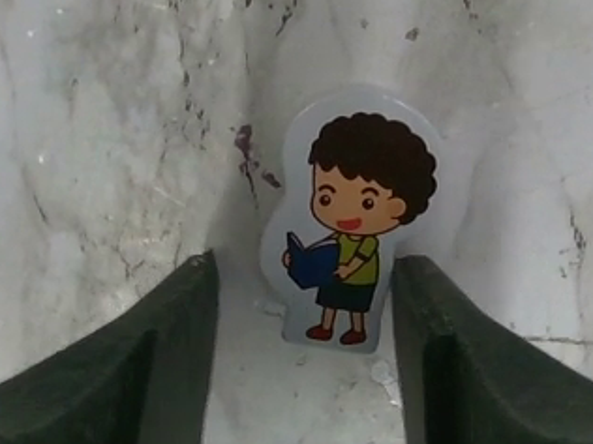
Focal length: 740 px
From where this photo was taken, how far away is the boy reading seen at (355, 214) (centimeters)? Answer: approx. 13.4 cm
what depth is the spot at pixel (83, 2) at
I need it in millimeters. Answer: approx. 142 mm
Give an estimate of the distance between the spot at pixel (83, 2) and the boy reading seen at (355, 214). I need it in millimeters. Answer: approx. 66 mm
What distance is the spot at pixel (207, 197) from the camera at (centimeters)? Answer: approx. 15.1 cm
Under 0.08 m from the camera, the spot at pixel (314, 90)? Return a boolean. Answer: false
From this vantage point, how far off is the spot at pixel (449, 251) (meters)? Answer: approx. 0.151 m
